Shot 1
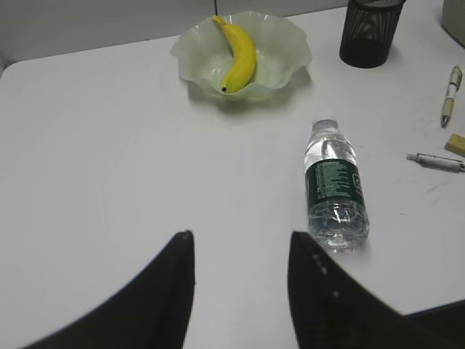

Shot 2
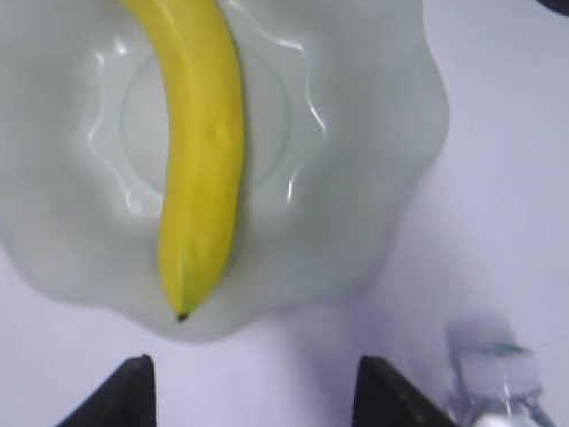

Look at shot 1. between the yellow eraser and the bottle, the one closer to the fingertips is the bottle.
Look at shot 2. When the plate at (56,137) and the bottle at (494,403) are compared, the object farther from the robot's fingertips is the plate.
